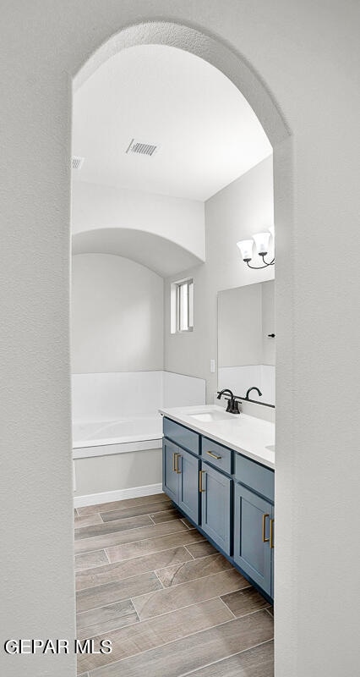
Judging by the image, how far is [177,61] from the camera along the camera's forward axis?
1.94 meters

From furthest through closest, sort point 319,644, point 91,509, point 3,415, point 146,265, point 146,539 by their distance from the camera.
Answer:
1. point 146,265
2. point 91,509
3. point 146,539
4. point 319,644
5. point 3,415

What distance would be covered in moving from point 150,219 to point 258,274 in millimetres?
1218

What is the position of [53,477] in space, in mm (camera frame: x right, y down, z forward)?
(-307, 338, 973)

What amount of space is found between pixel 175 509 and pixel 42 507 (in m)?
2.75

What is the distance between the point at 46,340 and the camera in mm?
968

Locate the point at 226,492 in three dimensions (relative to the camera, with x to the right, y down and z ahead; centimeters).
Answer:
(29, 95, 246)

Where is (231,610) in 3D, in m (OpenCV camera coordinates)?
(0.27, 1.45, 2.13)

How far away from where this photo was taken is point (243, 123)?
98.1 inches

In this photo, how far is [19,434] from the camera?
0.94m

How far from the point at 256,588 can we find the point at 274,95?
7.93 ft

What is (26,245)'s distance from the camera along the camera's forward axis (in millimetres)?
945

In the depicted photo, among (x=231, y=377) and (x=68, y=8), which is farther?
(x=231, y=377)

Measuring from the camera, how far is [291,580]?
1313 millimetres

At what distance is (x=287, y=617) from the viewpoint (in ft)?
4.35

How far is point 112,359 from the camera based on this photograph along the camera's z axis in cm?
476

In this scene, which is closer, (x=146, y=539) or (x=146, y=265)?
(x=146, y=539)

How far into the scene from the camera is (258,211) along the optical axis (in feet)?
9.86

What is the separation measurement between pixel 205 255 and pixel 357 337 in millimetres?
2521

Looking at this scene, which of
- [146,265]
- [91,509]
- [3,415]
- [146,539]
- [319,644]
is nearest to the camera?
[3,415]

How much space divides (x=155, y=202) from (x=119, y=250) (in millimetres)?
914

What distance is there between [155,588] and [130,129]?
2.81 metres

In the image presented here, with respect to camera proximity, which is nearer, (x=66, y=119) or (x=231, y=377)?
(x=66, y=119)
